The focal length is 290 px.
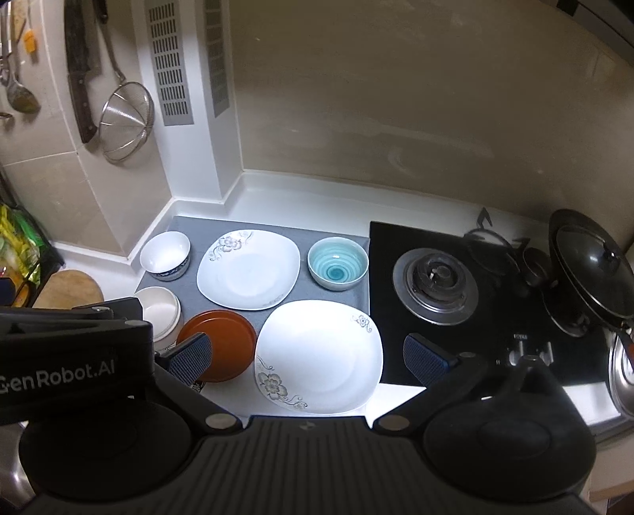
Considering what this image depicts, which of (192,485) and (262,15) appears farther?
(262,15)

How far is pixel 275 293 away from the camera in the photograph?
0.56 metres

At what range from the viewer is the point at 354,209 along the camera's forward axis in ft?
2.50

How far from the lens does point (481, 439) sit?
4.6cm

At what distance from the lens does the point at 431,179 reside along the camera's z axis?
0.70 m

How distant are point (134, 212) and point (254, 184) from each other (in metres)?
0.35

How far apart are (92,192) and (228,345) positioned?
1.262ft

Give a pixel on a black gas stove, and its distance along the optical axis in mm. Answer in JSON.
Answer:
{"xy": [436, 283], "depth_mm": 562}

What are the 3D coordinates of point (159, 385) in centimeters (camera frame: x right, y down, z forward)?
(-4.0, 3.2, 6.7)

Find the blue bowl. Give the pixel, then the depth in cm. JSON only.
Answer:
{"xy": [338, 264], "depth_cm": 62.5}

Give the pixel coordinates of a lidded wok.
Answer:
(591, 264)

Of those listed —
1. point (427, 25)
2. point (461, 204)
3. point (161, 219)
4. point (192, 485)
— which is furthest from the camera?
point (461, 204)

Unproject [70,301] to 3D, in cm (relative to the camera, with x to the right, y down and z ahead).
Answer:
(-56.4, 8.3, 52.4)

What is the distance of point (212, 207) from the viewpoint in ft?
2.31

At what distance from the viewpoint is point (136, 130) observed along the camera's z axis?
0.44m

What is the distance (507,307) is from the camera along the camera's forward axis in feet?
1.84

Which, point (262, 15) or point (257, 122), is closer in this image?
point (262, 15)

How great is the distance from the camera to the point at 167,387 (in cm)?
6.7

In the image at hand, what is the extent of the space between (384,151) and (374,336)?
0.45 m

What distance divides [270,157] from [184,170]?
0.760 feet
